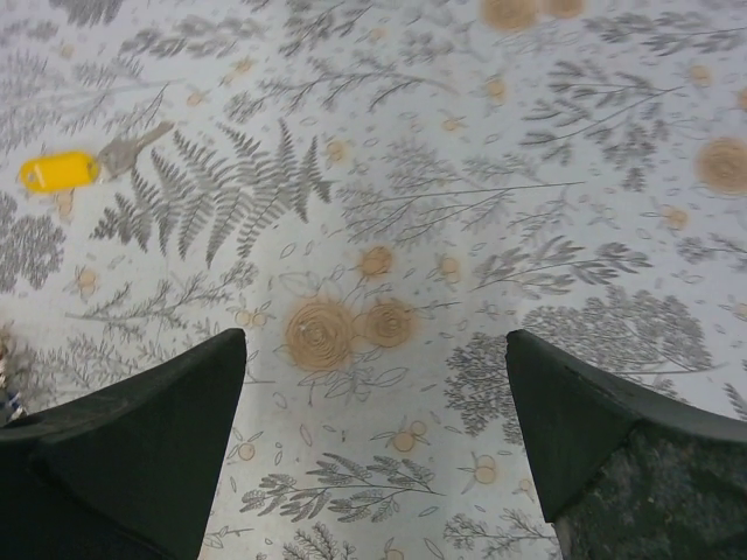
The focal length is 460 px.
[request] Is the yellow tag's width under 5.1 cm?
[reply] Yes
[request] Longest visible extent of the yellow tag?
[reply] Approximately 5 cm
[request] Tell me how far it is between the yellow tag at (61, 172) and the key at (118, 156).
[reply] Approximately 4 cm
